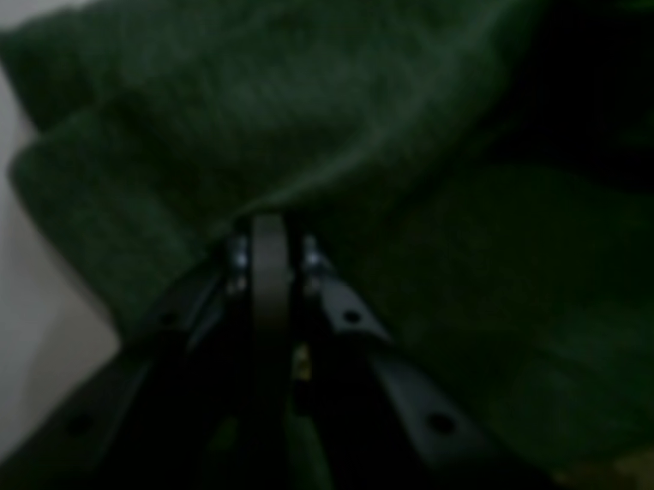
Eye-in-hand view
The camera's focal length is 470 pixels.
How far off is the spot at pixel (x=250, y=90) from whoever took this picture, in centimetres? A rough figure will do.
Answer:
Approximately 13 centimetres
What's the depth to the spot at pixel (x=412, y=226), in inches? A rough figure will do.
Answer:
Approximately 5 inches
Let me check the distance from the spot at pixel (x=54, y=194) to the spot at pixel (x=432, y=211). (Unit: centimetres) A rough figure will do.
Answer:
Approximately 10 centimetres
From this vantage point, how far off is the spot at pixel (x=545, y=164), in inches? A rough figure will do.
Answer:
Approximately 6 inches
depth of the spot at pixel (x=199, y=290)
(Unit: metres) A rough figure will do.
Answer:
Approximately 0.09 metres
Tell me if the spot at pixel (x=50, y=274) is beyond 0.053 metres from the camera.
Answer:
Yes
